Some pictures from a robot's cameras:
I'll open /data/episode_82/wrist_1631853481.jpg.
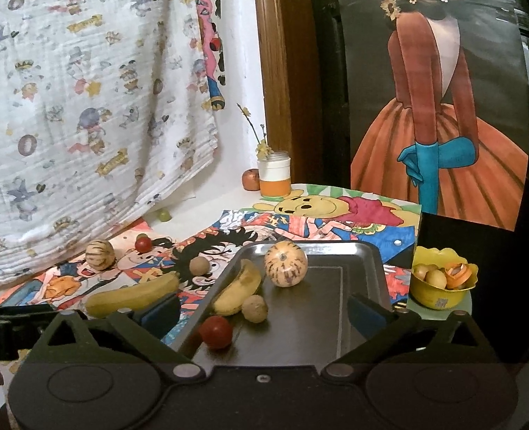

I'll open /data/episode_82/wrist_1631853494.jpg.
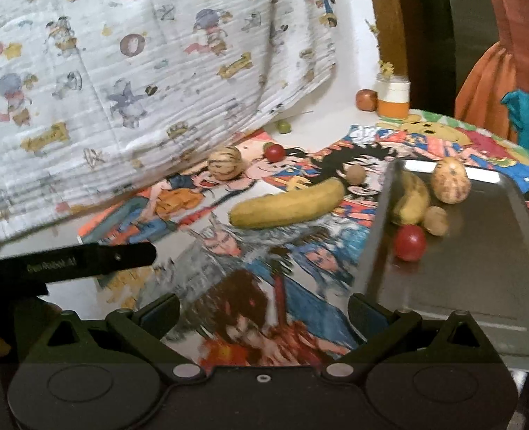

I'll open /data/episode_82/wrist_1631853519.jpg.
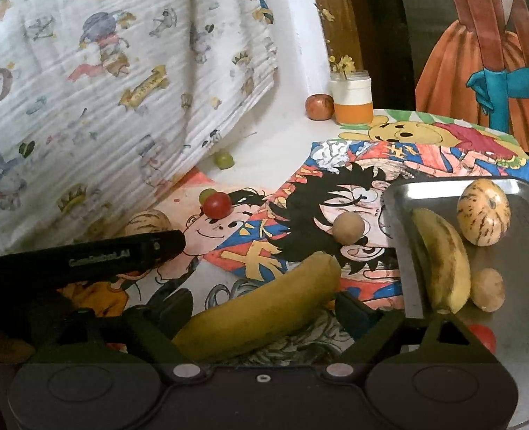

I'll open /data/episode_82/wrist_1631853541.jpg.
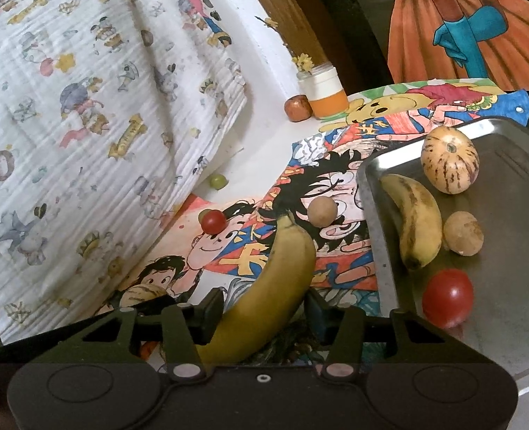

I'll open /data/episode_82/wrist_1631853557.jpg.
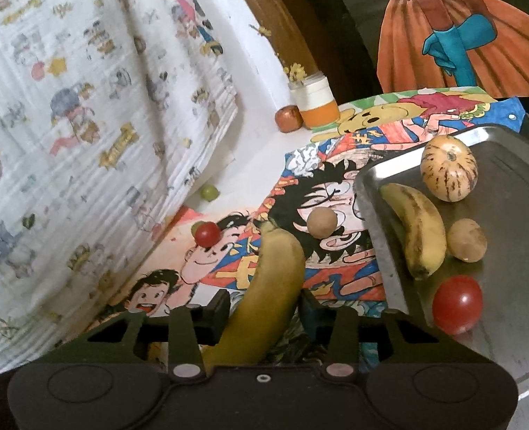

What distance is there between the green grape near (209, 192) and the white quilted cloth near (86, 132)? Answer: Somewhere around 22.2 cm.
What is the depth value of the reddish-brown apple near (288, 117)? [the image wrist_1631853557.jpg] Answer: Roughly 54.3 cm.
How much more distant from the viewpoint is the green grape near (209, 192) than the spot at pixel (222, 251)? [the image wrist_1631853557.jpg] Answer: Something like 13.6 cm.
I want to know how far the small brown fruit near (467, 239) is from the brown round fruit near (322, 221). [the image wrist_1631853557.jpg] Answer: About 12.0 cm apart.
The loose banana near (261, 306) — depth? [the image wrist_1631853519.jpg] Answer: Close to 13.8 cm.
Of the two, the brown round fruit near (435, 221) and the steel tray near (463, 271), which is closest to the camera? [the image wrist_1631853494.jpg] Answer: Closer: the steel tray
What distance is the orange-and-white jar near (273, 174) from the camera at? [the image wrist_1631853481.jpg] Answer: 62.0 cm.
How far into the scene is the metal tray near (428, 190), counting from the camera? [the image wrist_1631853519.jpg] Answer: It's about 23.6 cm away.
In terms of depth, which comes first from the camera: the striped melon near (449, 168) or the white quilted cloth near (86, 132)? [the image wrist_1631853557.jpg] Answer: That's the striped melon.
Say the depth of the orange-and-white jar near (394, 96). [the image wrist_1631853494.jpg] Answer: That's 50.0 cm.
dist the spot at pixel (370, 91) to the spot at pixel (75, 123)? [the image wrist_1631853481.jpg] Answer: It's about 76.3 cm.
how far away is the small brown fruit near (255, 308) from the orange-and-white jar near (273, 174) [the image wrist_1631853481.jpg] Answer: Best guess: 41.9 cm.
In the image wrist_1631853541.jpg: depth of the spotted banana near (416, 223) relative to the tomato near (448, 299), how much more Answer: 4.4 cm behind.
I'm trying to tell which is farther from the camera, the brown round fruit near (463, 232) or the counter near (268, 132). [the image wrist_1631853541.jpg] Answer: The counter is further away.
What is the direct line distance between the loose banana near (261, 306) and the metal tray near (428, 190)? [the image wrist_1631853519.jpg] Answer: The distance is about 21.5 cm.
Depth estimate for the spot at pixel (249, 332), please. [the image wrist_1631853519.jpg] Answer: Depth: 13.2 cm.
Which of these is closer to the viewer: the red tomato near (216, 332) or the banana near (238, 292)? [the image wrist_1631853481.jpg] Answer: It's the red tomato.
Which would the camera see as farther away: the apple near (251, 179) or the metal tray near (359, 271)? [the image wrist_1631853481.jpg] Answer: The apple, I'd say.
